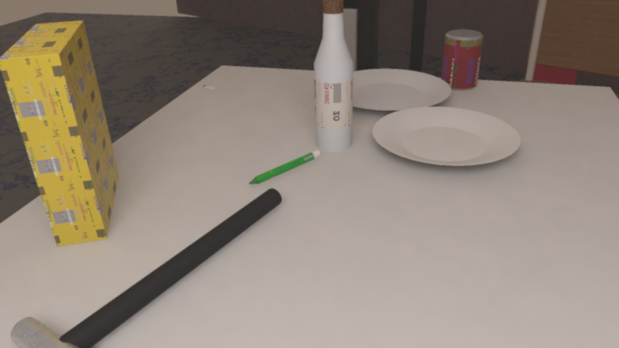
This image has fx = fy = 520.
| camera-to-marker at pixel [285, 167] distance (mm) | 780 |
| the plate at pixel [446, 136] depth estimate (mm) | 873 |
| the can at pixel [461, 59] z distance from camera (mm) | 1042 |
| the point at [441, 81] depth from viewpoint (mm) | 1078 |
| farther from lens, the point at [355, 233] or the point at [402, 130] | point at [402, 130] |
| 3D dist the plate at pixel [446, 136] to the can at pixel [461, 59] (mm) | 249 |
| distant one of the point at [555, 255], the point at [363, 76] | point at [363, 76] |
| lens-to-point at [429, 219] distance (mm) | 664 |
